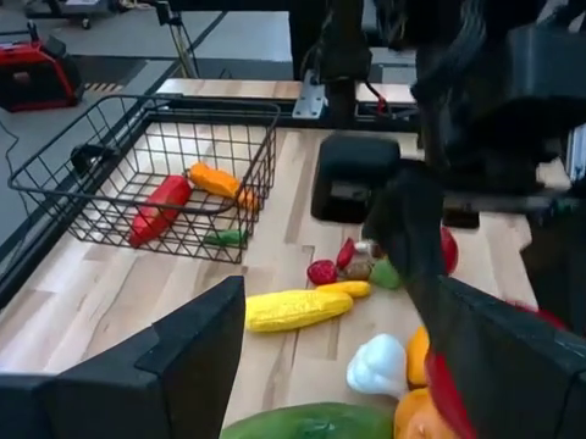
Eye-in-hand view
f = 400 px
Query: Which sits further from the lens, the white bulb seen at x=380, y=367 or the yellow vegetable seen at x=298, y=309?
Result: I'd go with the yellow vegetable.
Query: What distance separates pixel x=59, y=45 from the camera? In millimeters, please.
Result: The depth is 2476 mm.
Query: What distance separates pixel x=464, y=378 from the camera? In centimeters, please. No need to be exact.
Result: About 9 cm.
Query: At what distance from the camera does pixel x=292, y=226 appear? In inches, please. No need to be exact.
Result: Depth: 22 in.
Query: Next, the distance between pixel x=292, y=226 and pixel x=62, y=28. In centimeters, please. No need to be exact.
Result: Estimated: 397 cm.
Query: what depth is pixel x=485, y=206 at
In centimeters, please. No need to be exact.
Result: Approximately 21 cm.
